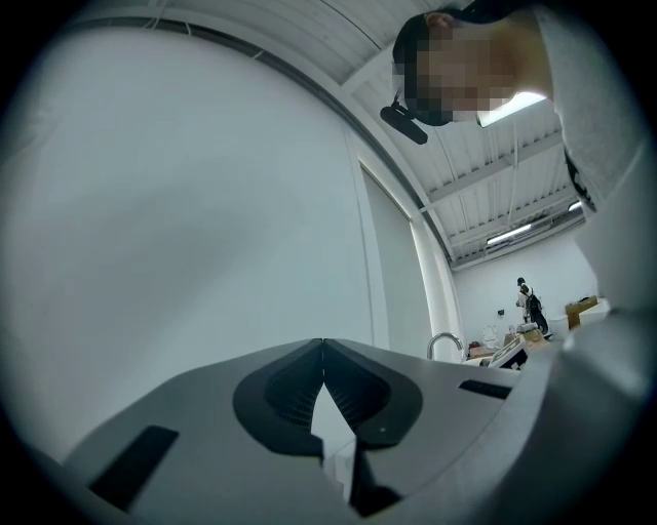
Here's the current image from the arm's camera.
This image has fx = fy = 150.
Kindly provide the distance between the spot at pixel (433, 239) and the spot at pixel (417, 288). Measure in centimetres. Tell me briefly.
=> Straight-line distance, the spot at pixel (433, 239) to the spot at pixel (417, 288): 190.2 cm.
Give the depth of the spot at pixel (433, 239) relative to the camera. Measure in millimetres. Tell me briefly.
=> The z-distance from the camera to the spot at pixel (433, 239) is 2740 mm.
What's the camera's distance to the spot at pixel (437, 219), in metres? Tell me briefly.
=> The spot at pixel (437, 219) has a depth from the camera of 2.391 m.
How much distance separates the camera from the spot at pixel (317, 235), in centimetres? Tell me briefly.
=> The range from the camera to the spot at pixel (317, 235) is 36.5 cm.
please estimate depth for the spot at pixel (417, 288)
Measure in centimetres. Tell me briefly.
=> The spot at pixel (417, 288) appears at a camera distance of 145.6 cm.
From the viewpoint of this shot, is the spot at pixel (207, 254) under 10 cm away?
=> no
